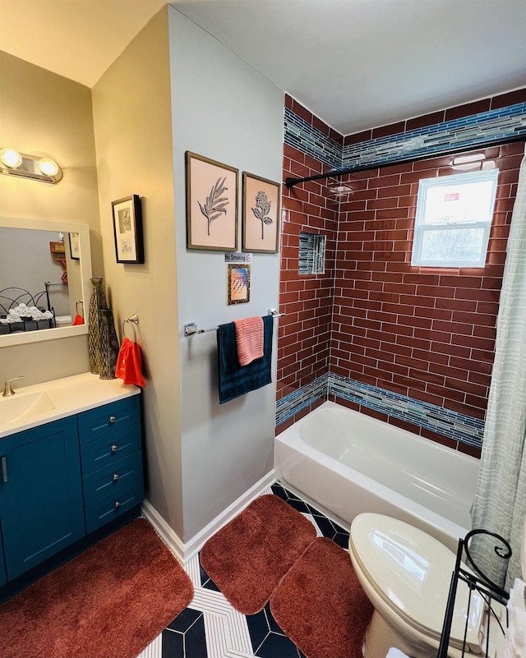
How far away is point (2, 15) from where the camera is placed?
1.25 metres

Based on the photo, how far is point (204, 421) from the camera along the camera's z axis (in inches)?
64.4

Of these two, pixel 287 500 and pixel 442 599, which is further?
pixel 287 500

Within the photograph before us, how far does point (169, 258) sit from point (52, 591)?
1.74 m

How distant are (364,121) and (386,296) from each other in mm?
1281

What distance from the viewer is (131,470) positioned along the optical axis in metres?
1.78

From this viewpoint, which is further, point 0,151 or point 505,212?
point 505,212

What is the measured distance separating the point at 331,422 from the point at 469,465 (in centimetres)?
99

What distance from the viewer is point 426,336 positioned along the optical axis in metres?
2.18

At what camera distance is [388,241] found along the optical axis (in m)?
2.26

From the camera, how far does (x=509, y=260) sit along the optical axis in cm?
133

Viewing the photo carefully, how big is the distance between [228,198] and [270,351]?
92cm

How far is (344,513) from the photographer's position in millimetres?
1850

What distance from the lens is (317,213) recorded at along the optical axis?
2.26 meters

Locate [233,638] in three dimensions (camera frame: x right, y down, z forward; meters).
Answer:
(-0.13, 1.36, 1.31)

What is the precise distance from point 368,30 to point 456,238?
4.22ft

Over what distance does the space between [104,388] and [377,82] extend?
2339mm

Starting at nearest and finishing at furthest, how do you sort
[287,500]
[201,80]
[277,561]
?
1. [201,80]
2. [277,561]
3. [287,500]

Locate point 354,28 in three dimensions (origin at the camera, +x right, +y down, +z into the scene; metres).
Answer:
(0.40, -1.31, 1.29)

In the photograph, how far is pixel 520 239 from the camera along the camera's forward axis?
1.30m

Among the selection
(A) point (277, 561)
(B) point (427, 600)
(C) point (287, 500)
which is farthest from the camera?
(C) point (287, 500)

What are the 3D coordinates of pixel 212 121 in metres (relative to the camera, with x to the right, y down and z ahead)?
(-0.24, -0.98, 1.41)

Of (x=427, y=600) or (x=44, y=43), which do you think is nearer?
(x=427, y=600)
